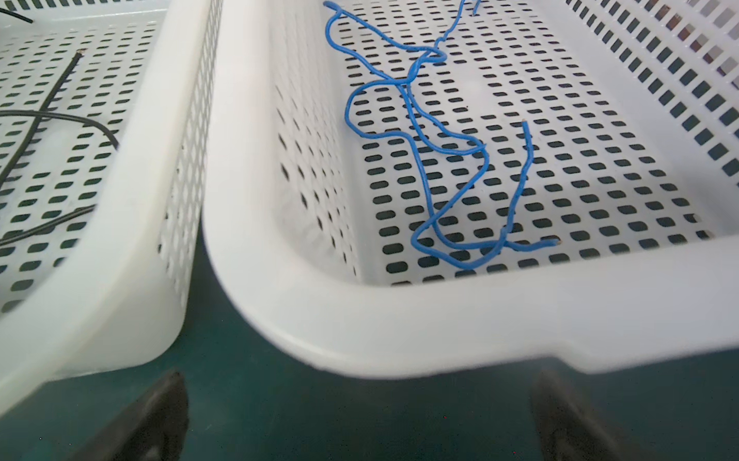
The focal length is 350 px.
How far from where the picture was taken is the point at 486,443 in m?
0.143

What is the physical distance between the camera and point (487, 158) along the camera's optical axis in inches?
7.92

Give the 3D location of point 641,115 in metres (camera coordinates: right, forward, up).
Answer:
(0.172, 0.219, 0.069)

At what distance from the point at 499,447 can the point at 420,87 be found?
7.65 inches

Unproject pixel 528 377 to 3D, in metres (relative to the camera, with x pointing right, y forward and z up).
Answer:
(0.066, 0.154, -0.056)

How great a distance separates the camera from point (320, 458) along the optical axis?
14.0cm

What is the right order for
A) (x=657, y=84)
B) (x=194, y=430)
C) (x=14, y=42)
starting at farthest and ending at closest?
(x=14, y=42) → (x=657, y=84) → (x=194, y=430)

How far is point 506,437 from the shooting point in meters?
0.144

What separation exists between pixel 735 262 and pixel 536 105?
0.618 ft

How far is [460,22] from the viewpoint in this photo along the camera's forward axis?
275 millimetres

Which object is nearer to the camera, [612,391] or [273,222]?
[273,222]

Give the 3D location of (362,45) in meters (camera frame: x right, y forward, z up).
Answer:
(-0.005, 0.260, 0.137)

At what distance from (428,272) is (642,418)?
0.096m

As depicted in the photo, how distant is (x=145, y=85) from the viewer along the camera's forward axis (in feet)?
0.289

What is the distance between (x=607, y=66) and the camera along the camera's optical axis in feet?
0.786

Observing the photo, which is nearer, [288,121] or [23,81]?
[288,121]

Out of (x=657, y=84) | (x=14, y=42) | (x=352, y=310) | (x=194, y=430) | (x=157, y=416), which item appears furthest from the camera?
(x=14, y=42)

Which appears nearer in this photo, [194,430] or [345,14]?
[194,430]

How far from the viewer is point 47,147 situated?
0.676 ft

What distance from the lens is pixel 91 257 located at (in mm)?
63

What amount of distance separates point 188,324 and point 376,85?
0.579 feet

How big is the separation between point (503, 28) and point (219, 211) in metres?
0.289

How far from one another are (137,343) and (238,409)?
46mm
